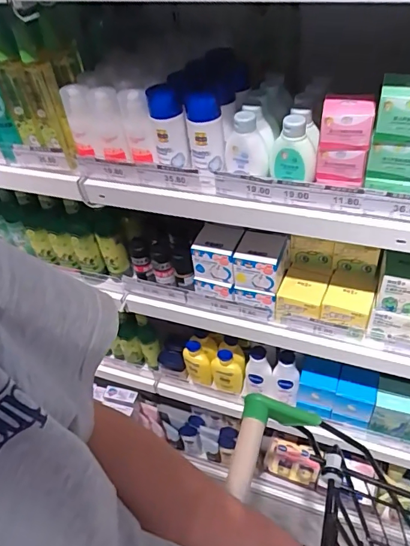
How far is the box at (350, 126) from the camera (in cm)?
51.2
